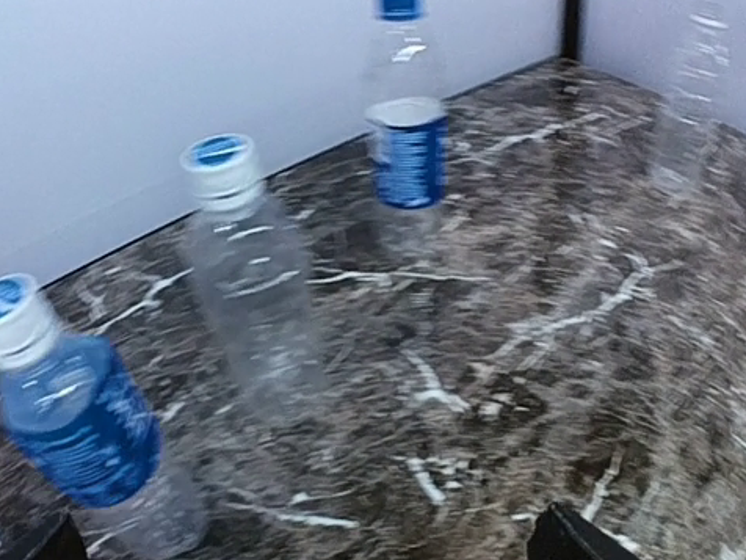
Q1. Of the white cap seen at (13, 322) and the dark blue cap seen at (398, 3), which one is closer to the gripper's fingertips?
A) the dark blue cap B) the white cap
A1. B

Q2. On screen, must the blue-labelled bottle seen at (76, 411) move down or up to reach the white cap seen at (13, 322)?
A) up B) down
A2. A

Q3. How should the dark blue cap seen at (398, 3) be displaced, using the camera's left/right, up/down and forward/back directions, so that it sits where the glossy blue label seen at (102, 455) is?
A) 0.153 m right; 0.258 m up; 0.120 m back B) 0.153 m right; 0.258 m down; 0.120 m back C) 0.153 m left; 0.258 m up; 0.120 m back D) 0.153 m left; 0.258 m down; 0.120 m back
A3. D

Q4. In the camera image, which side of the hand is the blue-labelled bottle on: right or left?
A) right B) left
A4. B

